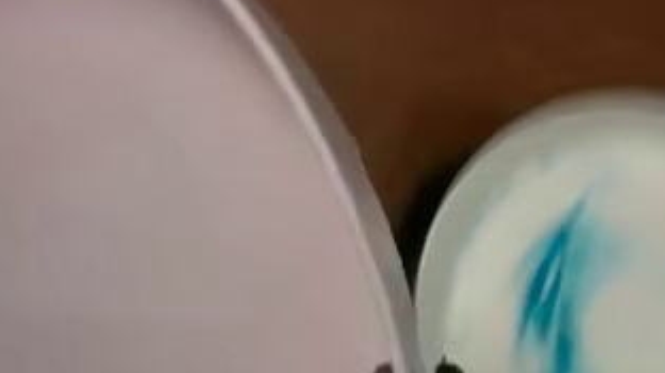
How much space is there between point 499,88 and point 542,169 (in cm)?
5.6

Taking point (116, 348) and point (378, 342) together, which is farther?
point (116, 348)

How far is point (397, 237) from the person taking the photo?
0.302 m

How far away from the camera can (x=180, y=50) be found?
108 mm

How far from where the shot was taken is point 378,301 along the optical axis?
9.9 cm

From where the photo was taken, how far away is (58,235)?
123 mm

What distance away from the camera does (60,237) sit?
0.404ft

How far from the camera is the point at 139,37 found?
112 millimetres

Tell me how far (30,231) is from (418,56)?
0.246m

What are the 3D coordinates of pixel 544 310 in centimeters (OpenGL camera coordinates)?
(8.9, -5.2, -28.4)

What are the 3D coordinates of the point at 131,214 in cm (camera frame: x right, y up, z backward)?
(-3.2, -0.4, -11.6)

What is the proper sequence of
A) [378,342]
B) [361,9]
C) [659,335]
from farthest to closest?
[361,9], [659,335], [378,342]

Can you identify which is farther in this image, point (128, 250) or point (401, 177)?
point (401, 177)

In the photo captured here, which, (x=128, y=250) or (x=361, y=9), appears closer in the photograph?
(x=128, y=250)

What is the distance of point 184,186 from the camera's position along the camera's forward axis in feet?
0.363

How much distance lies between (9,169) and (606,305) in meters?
0.239

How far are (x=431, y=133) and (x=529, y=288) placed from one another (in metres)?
0.086

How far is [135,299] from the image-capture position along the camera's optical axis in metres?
0.117

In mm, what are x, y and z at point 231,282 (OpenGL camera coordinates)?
(-15, -14, -109)

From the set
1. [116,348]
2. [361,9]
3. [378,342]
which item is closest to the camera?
[378,342]

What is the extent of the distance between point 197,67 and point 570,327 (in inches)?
8.87

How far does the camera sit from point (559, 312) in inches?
11.19

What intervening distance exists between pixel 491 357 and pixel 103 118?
20.6 centimetres
